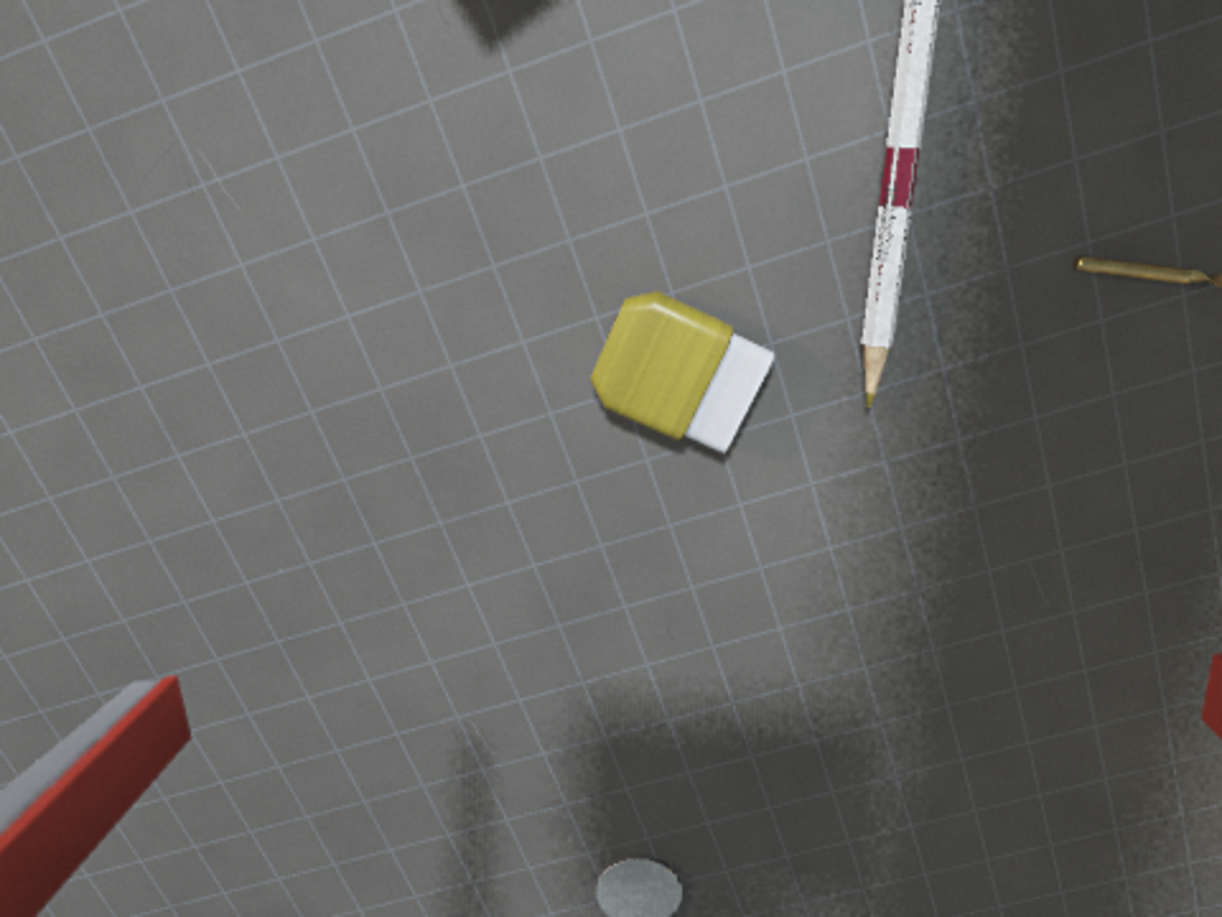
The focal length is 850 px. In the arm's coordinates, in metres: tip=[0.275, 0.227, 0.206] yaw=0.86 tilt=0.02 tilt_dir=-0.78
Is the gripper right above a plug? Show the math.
Plug: at (678, 370)
Where the gripper would land: (680, 409)
Offset right in the picture ≈ 0.000 m
Offset up in the picture ≈ 0.009 m
Picture right, in the arm's axes = (cos(yaw), sin(yaw)) = (cos(0.86), sin(0.86)) = (0.652, 0.758)
Picture up, in the arm's axes = (-sin(yaw), cos(yaw)) = (-0.758, 0.652)
Move = offset right × picture right + offset up × picture up = 0.000 × (0.652, 0.758) + 0.009 × (-0.758, 0.652) = (-0.007, 0.006) m
Target = tip + move = (0.275, 0.227) + (-0.007, 0.006) = (0.268, 0.233) m
Distance to move = √((-0.007)² + 0.006²) = 0.009 m
Lined up (within 0.02 m)? 0.009 < 0.02, so yes
